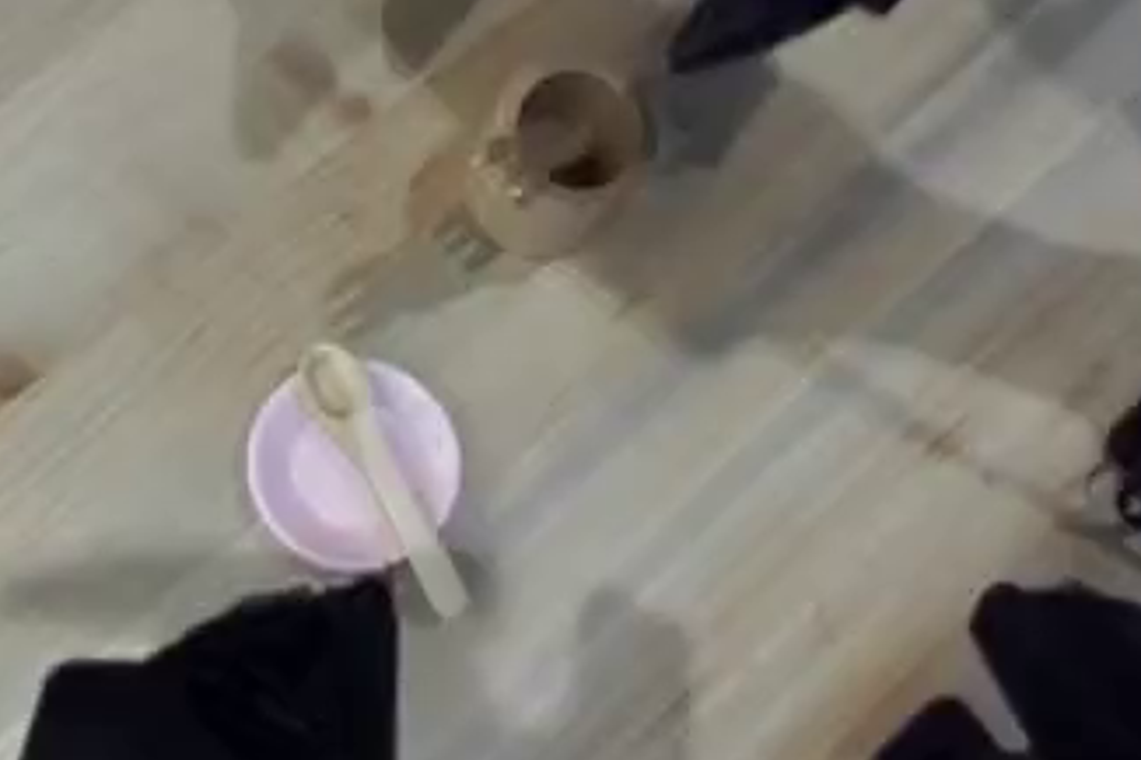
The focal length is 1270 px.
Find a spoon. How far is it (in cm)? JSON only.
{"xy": [334, 380], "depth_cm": 46.6}
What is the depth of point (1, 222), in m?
0.471
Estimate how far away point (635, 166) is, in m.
0.462
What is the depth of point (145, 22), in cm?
48.7
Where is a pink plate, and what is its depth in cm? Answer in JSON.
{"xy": [306, 481], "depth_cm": 47.2}
